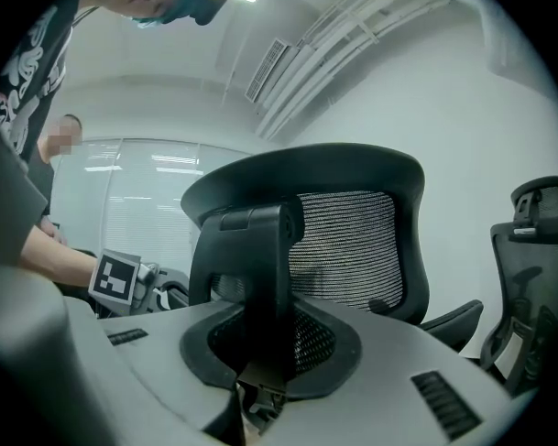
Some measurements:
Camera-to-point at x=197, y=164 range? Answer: ~5.0 ft
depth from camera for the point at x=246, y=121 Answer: ~6.4 ft
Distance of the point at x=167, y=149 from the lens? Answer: ~4.4 ft
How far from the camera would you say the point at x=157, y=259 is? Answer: ~3.9 ft
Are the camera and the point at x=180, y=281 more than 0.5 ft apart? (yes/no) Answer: yes
